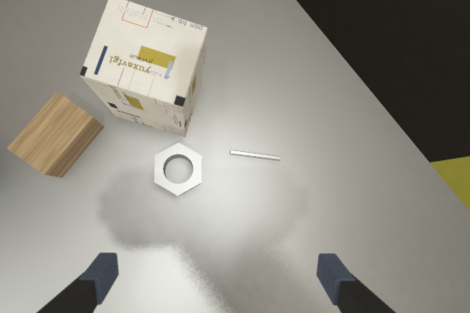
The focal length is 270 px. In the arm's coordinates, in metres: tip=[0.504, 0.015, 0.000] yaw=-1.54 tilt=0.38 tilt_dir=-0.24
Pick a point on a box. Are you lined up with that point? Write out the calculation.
Box: at (147, 65)
Spot straight below the gripper: (206, 237)
Error right in the image ≈ -0.043 m
Error up in the image ≈ 0.116 m
Image right, in the arm's axes = (cos(yaw), sin(yaw)) = (cos(-1.54), sin(-1.54)) = (0.031, -1.000)
Image up, in the arm's axes = (-sin(yaw), cos(yaw)) = (1.000, 0.031)
Move = error right · image right + error up · image up = -0.043 · (0.031, -1.000) + 0.116 · (1.000, 0.031) = (0.115, 0.047) m
Goal = tip + move = (0.504, 0.015) + (0.115, 0.047) = (0.619, 0.062) m
Length of the move = √(0.115² + 0.047²) = 0.124 m
Lined up (within 0.02 m)? 0.124 ≥ 0.02, so no
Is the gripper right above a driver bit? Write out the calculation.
Driver bit: at (255, 155)
Spot straight below the gripper: (206, 237)
Error right in the image ≈ 0.044 m
Error up in the image ≈ 0.075 m
Image right, in the arm's axes = (cos(yaw), sin(yaw)) = (cos(-1.54), sin(-1.54)) = (0.031, -1.000)
Image up, in the arm's axes = (-sin(yaw), cos(yaw)) = (1.000, 0.031)
Move = error right · image right + error up · image up = 0.044 · (0.031, -1.000) + 0.075 · (1.000, 0.031) = (0.076, -0.042) m
Goal = tip + move = (0.504, 0.015) + (0.076, -0.042) = (0.580, -0.027) m
Length of the move = √(0.076² + (-0.042)²) = 0.087 m
Lined up (within 0.02 m)? 0.087 ≥ 0.02, so no
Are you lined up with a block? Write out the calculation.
Block: at (56, 137)
Spot straight below the gripper: (206, 237)
Error right in the image ≈ -0.118 m
Error up in the image ≈ 0.081 m
Image right, in the arm's axes = (cos(yaw), sin(yaw)) = (cos(-1.54), sin(-1.54)) = (0.031, -1.000)
Image up, in the arm's axes = (-sin(yaw), cos(yaw)) = (1.000, 0.031)
Move = error right · image right + error up · image up = -0.118 · (0.031, -1.000) + 0.081 · (1.000, 0.031) = (0.077, 0.121) m
Goal = tip + move = (0.504, 0.015) + (0.077, 0.121) = (0.581, 0.136) m
Length of the move = √(0.077² + 0.121²) = 0.143 m
Lined up (within 0.02 m)? 0.143 ≥ 0.02, so no
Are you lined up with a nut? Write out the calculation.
Nut: at (172, 155)
Spot straight below the gripper: (206, 237)
Error right in the image ≈ -0.031 m
Error up in the image ≈ 0.071 m
Image right, in the arm's axes = (cos(yaw), sin(yaw)) = (cos(-1.54), sin(-1.54)) = (0.031, -1.000)
Image up, in the arm's axes = (-sin(yaw), cos(yaw)) = (1.000, 0.031)
Move = error right · image right + error up · image up = -0.031 · (0.031, -1.000) + 0.071 · (1.000, 0.031) = (0.070, 0.033) m
Goal = tip + move = (0.504, 0.015) + (0.070, 0.033) = (0.574, 0.048) m
Length of the move = √(0.070² + 0.033²) = 0.077 m
Lined up (within 0.02 m)? 0.077 ≥ 0.02, so no
